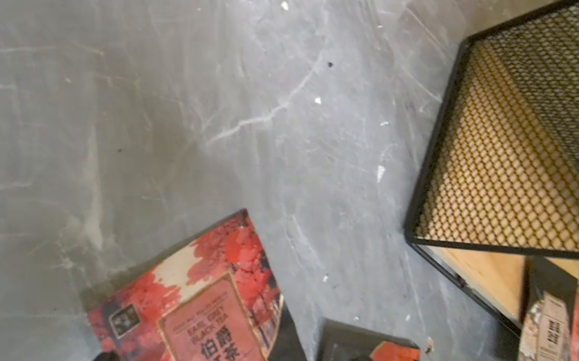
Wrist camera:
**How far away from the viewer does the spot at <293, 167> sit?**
Roughly 18.2 centimetres.

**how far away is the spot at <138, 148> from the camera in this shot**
Roughly 13.3 centimetres.

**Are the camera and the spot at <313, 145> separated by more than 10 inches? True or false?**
False.

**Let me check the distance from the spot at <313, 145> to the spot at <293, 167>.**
Roughly 1.8 centimetres.

